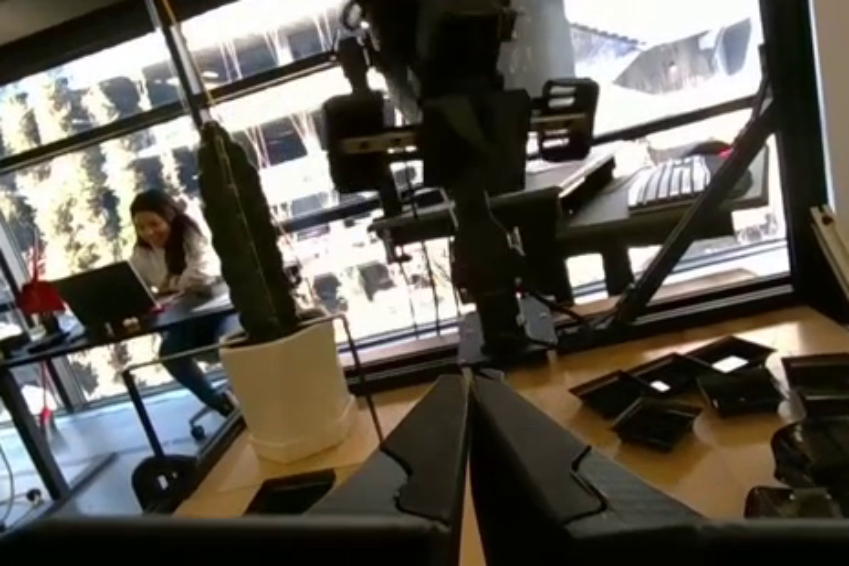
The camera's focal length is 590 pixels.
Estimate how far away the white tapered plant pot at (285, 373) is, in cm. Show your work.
Real span ≈ 11.9 cm
Edges: (240, 406), (343, 376)
Span in the image = sqrt((343 - 240)^2 + (406 - 376)^2) = 107 px
Distance = focal length * real span / span in the image = 590 * 11.9 / 107 = 65.6 cm
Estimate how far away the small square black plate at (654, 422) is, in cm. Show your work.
Real span ≈ 5.8 cm
Edges: (623, 414), (688, 431)
Span in the image = sqrt((688 - 623)^2 + (431 - 414)^2) = 67 px
Distance = focal length * real span / span in the image = 590 * 5.8 / 67 = 51.1 cm
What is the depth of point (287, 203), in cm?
341.5
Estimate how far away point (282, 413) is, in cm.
65.0
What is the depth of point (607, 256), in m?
1.168
